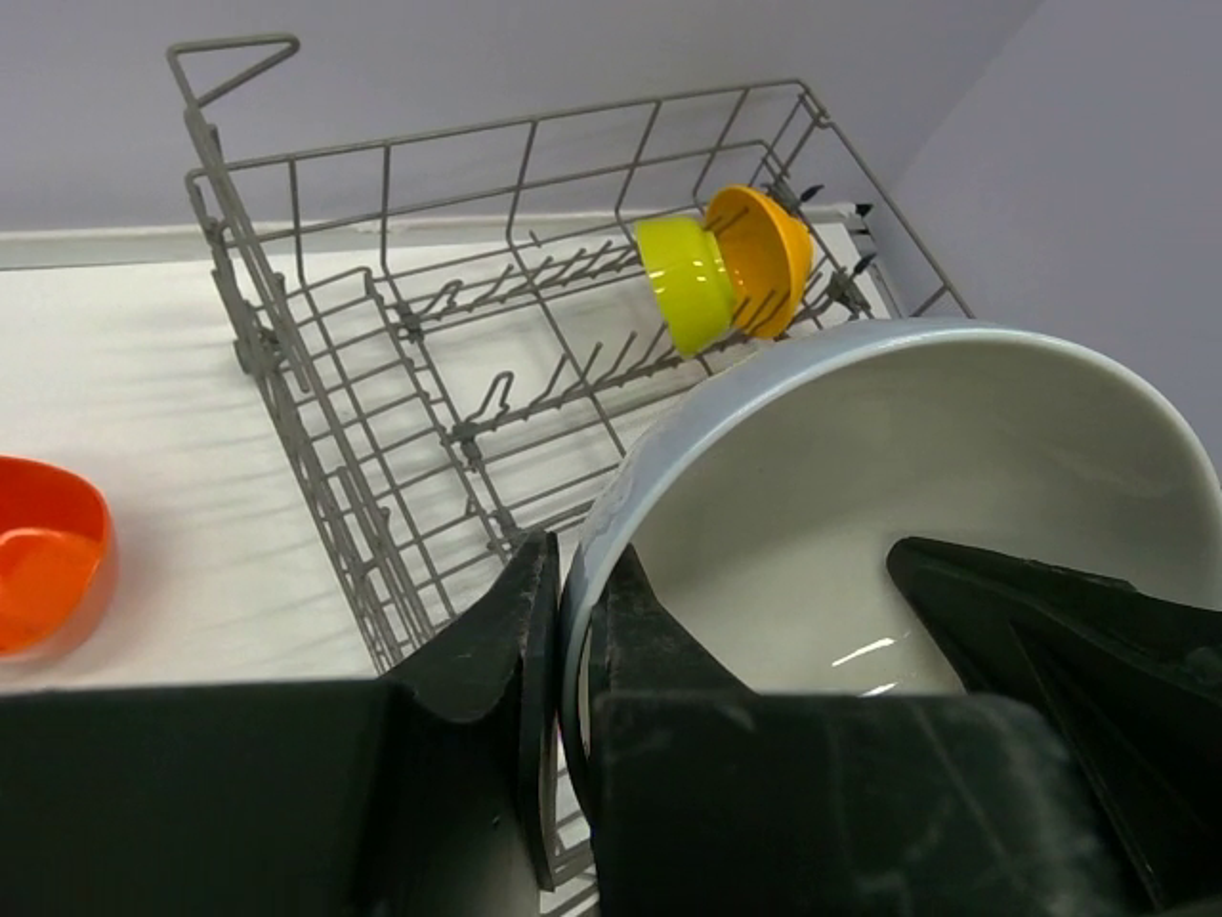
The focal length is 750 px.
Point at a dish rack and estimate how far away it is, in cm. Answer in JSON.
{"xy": [405, 258], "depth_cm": 60.6}
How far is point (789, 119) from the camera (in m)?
0.652
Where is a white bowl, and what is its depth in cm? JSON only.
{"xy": [766, 501], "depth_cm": 16.6}
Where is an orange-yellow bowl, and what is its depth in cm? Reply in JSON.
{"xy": [766, 243], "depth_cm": 57.9}
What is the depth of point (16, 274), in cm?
53.3
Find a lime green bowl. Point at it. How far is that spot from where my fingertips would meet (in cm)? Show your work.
Where the fingertips would meet: pixel (586, 550), depth ≈ 14.9 cm
Lime green bowl: pixel (680, 256), depth ≈ 52.9 cm
Forward = object depth - fingertip depth = 52.9 - 14.9 = 38.0 cm
Right of the fingertips ≈ 5.1 cm
Down from the fingertips ≈ -16.6 cm
Straight-line distance = sqrt(forward^2 + right^2 + down^2) = sqrt(38.0^2 + 5.1^2 + (-16.6)^2) = 41.8 cm
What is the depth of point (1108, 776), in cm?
12.5
